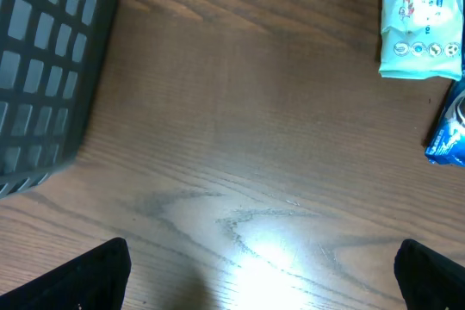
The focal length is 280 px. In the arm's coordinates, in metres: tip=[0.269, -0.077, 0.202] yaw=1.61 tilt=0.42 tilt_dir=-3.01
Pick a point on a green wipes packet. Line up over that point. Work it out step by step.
Green wipes packet: at (422, 24)
Going straight down, the gripper lands at: (267, 179)
Gap right in the image ≈ 0.144 m
Gap up in the image ≈ 0.150 m
Image right, in the arm's axes = (cos(yaw), sin(yaw)) = (cos(1.61), sin(1.61)) = (-0.039, 0.999)
Image up, in the arm's axes = (-sin(yaw), cos(yaw)) = (-0.999, -0.039)
Move = gap right · image right + gap up · image up = 0.144 · (-0.039, 0.999) + 0.150 · (-0.999, -0.039) = (-0.155, 0.138) m
Target = tip + move = (0.269, -0.077) + (-0.155, 0.138) = (0.114, 0.061) m
Length of the move = √((-0.155)² + 0.138²) = 0.208 m
Lined up before moving (within 0.02 m)? 0.208 ≥ 0.02, so no
